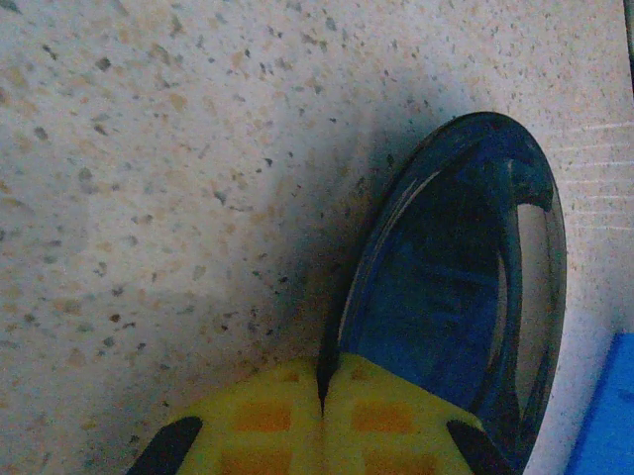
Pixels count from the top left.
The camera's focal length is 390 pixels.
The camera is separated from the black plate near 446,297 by 13.1 cm.
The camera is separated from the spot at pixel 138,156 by 7.7 cm.
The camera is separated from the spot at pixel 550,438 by 22.7 cm.
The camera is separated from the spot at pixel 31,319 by 6.7 cm.
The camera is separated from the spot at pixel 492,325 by 15.2 cm.
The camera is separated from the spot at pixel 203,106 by 8.4 cm.
